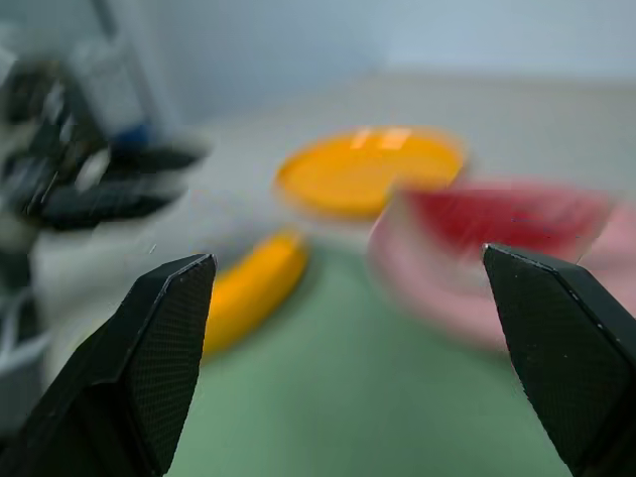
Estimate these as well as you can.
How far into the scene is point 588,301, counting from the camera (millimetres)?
That's 68 millimetres.
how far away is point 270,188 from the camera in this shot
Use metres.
The depth is 0.454 metres.
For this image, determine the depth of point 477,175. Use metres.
Roughly 0.394 metres.
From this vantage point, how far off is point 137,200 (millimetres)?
225 millimetres.
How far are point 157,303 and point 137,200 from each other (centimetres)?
The distance is about 17.7 centimetres.
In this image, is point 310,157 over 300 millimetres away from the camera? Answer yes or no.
Yes.
